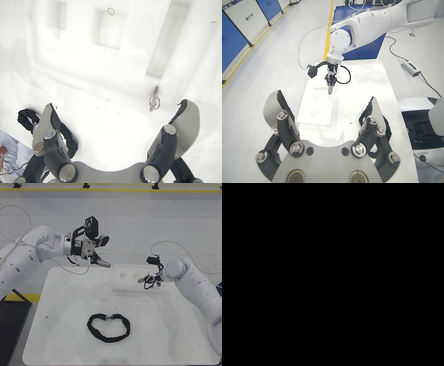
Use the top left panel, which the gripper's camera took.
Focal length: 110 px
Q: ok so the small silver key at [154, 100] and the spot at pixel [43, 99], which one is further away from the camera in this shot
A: spot at pixel [43, 99]
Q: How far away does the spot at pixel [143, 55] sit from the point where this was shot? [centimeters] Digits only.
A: 15.7
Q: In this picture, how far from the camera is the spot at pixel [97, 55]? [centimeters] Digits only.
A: 18.2
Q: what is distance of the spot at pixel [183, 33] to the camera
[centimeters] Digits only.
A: 13.1
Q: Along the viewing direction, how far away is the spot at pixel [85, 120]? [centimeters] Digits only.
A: 28.8
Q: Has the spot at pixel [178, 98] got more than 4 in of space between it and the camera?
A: Yes
